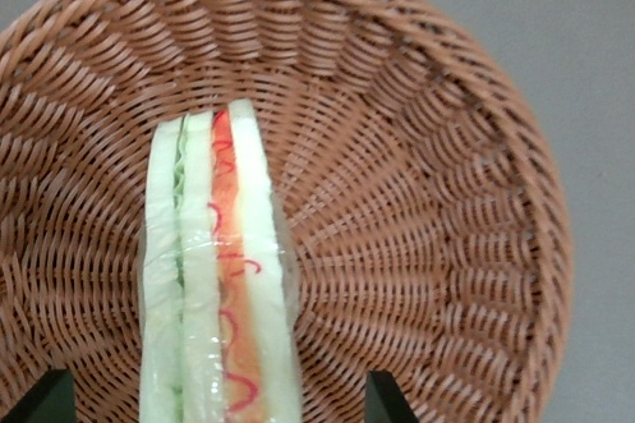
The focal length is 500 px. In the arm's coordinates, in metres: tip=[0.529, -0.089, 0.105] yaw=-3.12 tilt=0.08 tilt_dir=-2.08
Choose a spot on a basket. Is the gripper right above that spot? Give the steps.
Basket: pixel (423, 164)
Spot straight below the gripper: (223, 380)
Gap right in the image: about 0.098 m
Gap up in the image: about 0.072 m
Image right, in the arm's axes = (cos(yaw), sin(yaw)) = (cos(-3.12), sin(-3.12)) = (-1.000, -0.022)
Image up, in the arm's axes = (-sin(yaw), cos(yaw)) = (0.022, -1.000)
Move = gap right * image right + gap up * image up = 0.098 * (-1.000, -0.022) + 0.072 * (0.022, -1.000) = (-0.096, -0.074) m
Target = tip + move = (0.529, -0.089) + (-0.096, -0.074) = (0.433, -0.163) m
Length of the move = sqrt((-0.096)^2 + (-0.074)^2) = 0.121 m
Lined up (within 0.02 m)? 0.121 >= 0.02, so no
